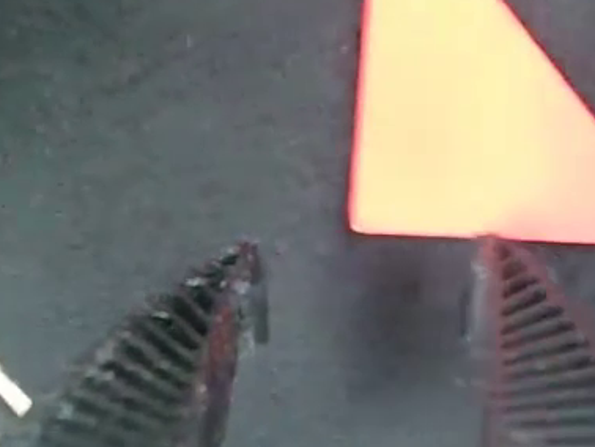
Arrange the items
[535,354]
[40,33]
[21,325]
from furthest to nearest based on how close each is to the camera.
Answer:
[21,325] > [40,33] > [535,354]

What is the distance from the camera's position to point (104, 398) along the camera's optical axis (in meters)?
0.10

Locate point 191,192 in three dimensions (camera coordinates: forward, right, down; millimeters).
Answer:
(148, -22, -6)

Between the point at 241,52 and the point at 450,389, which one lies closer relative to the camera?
the point at 241,52

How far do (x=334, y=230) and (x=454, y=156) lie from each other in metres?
0.03

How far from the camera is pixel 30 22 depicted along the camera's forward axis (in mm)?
131

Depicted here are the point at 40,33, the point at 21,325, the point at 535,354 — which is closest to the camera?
the point at 535,354

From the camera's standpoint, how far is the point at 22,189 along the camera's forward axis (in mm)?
148

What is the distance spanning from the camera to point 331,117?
140mm

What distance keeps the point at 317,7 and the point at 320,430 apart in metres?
0.10

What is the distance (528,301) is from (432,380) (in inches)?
2.56

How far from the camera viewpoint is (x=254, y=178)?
14.7cm

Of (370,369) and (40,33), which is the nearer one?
(40,33)

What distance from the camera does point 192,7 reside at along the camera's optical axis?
5.10 inches

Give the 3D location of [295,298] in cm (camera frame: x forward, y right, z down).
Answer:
(16.1, -0.1, 1.7)

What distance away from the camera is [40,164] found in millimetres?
145

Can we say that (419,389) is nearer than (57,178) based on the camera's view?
No

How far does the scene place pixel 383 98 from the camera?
13.8cm

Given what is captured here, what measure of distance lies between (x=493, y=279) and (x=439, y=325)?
4.8cm

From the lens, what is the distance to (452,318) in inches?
6.46

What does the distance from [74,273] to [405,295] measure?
0.238 ft

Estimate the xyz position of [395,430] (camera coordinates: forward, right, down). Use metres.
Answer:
(0.181, 0.024, 0.051)

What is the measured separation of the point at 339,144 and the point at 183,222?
0.04 meters
